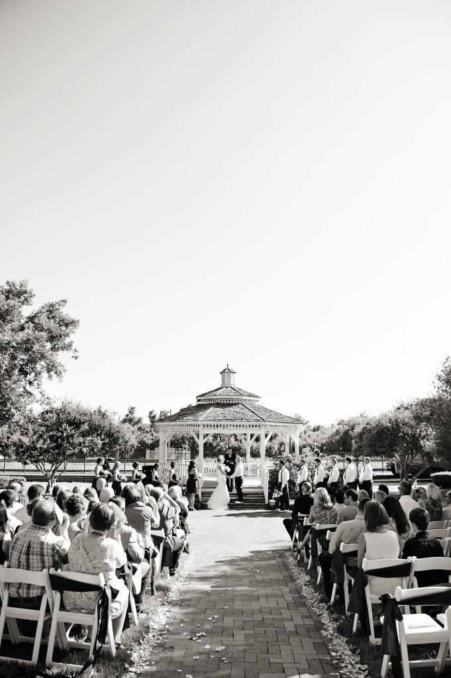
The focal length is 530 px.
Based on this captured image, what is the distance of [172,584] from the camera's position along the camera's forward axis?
8117 mm

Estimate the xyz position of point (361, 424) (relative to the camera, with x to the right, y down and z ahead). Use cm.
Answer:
(1168, 729, 4544)

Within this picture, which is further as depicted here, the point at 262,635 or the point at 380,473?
the point at 380,473

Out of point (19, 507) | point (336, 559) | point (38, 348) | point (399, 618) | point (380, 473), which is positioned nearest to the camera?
point (399, 618)

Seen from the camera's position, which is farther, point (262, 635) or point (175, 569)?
point (175, 569)

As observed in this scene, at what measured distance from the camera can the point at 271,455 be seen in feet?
142

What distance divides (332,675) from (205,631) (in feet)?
5.58

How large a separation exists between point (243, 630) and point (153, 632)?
1.00 metres

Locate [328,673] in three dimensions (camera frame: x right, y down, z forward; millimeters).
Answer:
(928, 3000, 4766)

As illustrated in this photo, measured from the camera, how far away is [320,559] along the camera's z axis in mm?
7363

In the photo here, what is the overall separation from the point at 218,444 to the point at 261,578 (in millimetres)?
35884

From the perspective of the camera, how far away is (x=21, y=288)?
24719mm

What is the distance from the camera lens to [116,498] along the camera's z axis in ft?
23.5

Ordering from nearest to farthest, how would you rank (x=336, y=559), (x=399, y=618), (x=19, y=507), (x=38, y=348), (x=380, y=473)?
1. (x=399, y=618)
2. (x=336, y=559)
3. (x=19, y=507)
4. (x=38, y=348)
5. (x=380, y=473)

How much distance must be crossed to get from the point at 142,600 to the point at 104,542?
2213 millimetres

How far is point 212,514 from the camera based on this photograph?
17.7 meters

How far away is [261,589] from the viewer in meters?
7.95

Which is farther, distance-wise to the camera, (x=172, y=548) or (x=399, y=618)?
(x=172, y=548)

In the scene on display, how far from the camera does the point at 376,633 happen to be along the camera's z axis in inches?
219

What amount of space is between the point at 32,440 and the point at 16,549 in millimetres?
24443

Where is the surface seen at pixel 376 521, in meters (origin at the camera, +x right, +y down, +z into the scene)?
(1.59, 1.92, 5.60)

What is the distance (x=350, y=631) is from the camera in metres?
5.72

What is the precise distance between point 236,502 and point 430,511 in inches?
490
